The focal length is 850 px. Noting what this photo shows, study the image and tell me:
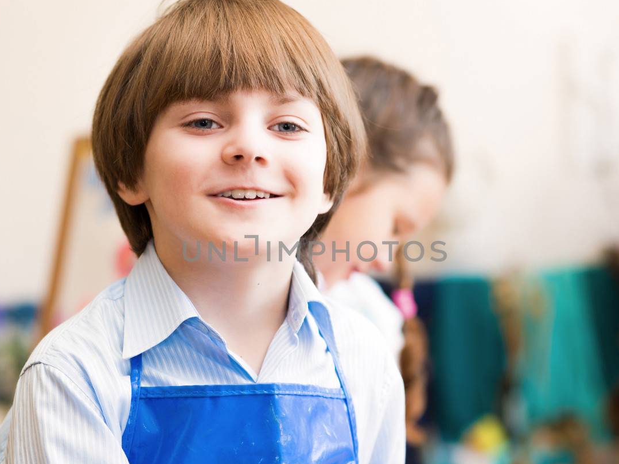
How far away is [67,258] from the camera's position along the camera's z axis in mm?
2205

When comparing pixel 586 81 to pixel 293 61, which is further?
pixel 586 81

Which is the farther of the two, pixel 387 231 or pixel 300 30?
pixel 387 231

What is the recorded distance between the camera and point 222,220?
2.25 feet

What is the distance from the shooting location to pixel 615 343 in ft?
8.98

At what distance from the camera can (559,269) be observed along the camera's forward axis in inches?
109

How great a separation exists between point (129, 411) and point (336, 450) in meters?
0.19

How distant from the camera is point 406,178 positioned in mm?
1198

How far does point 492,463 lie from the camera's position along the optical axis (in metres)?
2.66

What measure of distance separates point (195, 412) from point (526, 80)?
252 centimetres

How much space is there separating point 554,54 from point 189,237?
2.53 meters

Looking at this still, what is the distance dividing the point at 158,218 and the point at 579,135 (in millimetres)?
2470

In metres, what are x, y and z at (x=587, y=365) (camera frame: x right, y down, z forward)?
(0.88, 0.42, 2.68)

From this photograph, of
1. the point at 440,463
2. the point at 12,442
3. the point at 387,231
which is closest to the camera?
the point at 12,442

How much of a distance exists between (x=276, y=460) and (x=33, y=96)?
254 cm

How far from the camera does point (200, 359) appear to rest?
2.40ft

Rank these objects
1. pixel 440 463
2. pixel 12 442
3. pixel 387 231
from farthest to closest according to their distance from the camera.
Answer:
pixel 440 463 → pixel 387 231 → pixel 12 442

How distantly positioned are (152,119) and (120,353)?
197 millimetres

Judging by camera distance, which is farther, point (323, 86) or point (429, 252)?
point (429, 252)

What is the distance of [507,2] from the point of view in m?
2.97

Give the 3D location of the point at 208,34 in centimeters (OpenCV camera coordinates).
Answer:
(-8, -16, 70)

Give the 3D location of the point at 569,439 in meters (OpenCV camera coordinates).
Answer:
(0.86, 0.68, 2.80)

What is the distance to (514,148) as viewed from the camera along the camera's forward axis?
2.97m
